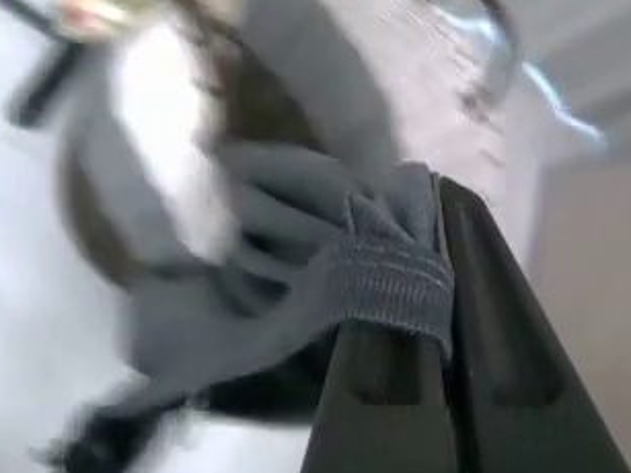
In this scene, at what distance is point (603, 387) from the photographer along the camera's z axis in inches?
44.74

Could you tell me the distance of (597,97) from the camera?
1472 mm

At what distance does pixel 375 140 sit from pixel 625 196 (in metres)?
0.743

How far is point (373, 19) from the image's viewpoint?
757mm

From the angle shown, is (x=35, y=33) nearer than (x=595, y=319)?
Yes

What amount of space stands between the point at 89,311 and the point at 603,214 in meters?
1.003

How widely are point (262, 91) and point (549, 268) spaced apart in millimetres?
754

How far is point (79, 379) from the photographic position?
861mm

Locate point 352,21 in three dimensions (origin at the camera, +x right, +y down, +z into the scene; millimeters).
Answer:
(45, -256, 779)

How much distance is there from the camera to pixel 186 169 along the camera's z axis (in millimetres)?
565

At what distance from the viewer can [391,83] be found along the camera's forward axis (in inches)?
30.52

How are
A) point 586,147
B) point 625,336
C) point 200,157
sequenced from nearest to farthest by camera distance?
point 200,157
point 625,336
point 586,147

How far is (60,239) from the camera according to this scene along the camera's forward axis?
890 mm

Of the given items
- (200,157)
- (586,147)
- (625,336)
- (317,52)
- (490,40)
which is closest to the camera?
(200,157)

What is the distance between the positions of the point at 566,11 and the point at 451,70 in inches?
29.37

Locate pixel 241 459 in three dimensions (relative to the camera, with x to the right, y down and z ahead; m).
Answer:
(-0.102, 0.313, 0.951)

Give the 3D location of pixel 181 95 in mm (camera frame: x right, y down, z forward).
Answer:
(-106, -113, 538)

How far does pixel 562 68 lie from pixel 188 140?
1.144 m

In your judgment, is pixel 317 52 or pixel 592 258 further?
pixel 592 258

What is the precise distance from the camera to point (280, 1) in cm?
82.6

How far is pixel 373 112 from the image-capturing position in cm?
82.0

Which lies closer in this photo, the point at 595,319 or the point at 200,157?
the point at 200,157

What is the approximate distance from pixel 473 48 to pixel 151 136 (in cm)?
34.1
